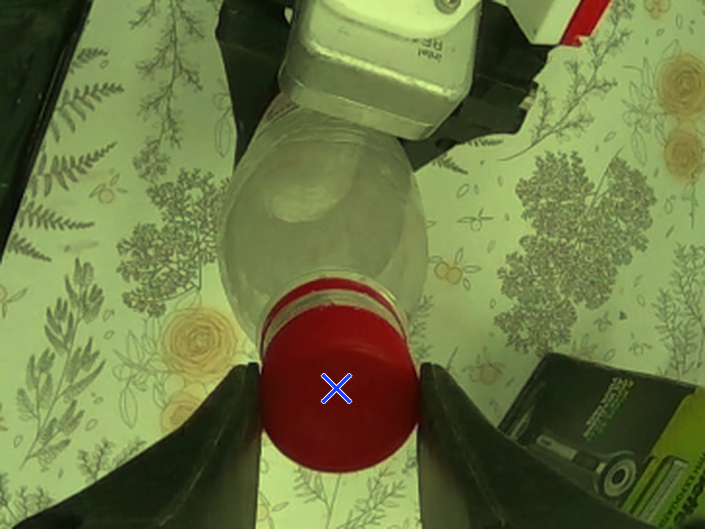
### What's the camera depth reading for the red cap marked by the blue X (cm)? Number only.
13.7

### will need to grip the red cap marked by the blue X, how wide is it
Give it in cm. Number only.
2.8

